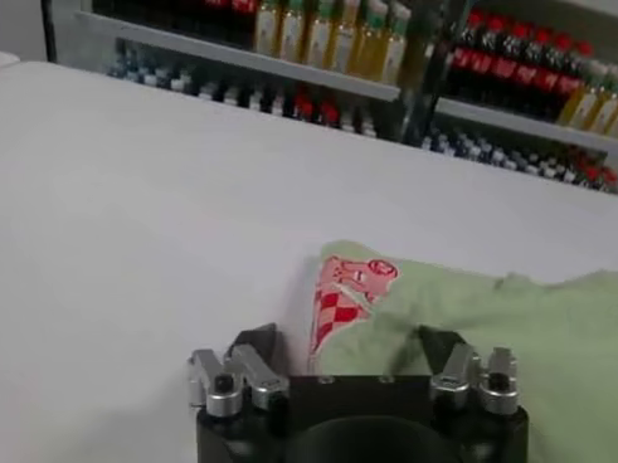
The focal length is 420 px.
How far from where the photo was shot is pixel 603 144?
50.34 inches

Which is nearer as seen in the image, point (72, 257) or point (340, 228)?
point (72, 257)

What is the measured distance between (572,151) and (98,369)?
1698 mm

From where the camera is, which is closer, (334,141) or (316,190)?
(316,190)

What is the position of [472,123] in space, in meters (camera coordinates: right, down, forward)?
(0.589, -0.386, 1.477)

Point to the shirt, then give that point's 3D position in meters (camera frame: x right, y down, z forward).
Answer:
(549,340), at (0.174, 0.078, 0.291)

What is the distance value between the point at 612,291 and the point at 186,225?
0.363m

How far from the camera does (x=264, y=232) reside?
32.6 cm

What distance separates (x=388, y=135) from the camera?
126.9cm

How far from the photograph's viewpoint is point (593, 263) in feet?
1.319

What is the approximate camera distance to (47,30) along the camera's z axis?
1058mm

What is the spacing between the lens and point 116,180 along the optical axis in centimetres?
34.0

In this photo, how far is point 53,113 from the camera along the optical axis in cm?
40.8

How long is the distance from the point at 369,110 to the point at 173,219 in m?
1.226

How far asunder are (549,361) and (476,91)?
1130 mm

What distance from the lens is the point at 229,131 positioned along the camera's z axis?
1.523 feet

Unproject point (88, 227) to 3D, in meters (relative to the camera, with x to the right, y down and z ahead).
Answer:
(-0.150, -0.003, 0.286)

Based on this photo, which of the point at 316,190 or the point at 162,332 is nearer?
the point at 162,332
